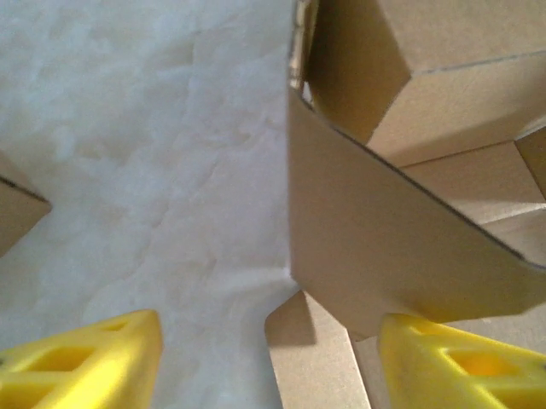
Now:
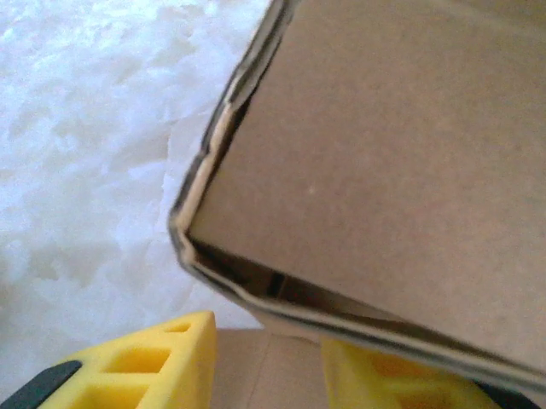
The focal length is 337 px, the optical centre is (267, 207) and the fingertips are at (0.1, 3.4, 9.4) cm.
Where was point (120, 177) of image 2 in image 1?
[151, 78]
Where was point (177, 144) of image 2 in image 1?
[200, 52]
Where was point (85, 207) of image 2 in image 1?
[120, 102]
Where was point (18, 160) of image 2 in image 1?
[58, 59]
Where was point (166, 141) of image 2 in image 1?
[191, 48]
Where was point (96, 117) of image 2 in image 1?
[128, 23]
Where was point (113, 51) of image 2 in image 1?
out of view
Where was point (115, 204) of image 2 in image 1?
[146, 101]
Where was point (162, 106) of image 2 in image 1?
[188, 17]
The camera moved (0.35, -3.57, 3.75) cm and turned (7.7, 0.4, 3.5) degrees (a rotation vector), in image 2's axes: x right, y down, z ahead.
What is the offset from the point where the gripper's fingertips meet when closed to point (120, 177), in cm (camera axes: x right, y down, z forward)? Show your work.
In image 1: (151, 78)
Lens distortion: small
Without the rotation = (151, 78) rotated by (-7.7, -0.4, -3.5) degrees = (147, 134)
Disparity in y = 134 - 177 = -43 px
Pixels from centre = 134 - 207 = -73 px
Depth = (focal length * move down - pixels from centre * move ahead) / disparity = (337 * (-3.57) - (-73) * 3.75) / (-43) = (-1203.09 - (-273.75)) / (-43) = -929.34 / (-43) = 21.6 cm
Right of the camera = (x - centre x) * depth / focal length = (120 - 267) * 21.6 / 337 = -9.4 cm
Down from the camera = (y - centre y) * depth / focal length = (177 - 207) * 21.6 / 337 = -1.9 cm
From the fingertips = (right, down, depth) - fingertips = (-9.4, -1.9, 21.6) - (0.1, 3.4, 9.4) = (-9.5, -5.3, 12.2) cm
Would the fingertips close on that exact spot? no
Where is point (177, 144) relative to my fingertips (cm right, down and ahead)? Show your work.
In image 1: (200, 52)
Lens distortion: small
Without the rotation = (200, 52) rotated by (-7.7, -0.4, -3.5) degrees = (193, 108)
Disparity in y = 108 - 144 = -36 px
Pixels from centre = 108 - 207 = -99 px
Depth = (focal length * move down - pixels from centre * move ahead) / disparity = (337 * (-3.57) - (-99) * 3.75) / (-36) = (-1203.09 - (-371.25)) / (-36) = -831.84 / (-36) = 23.1 cm
Right of the camera = (x - centre x) * depth / focal length = (177 - 267) * 23.1 / 337 = -6.2 cm
Down from the camera = (y - centre y) * depth / focal length = (144 - 207) * 23.1 / 337 = -4.3 cm
From the fingertips = (right, down, depth) - fingertips = (-6.2, -4.3, 23.1) - (0.1, 3.4, 9.4) = (-6.3, -7.7, 13.7) cm
Would the fingertips close on that exact spot? no
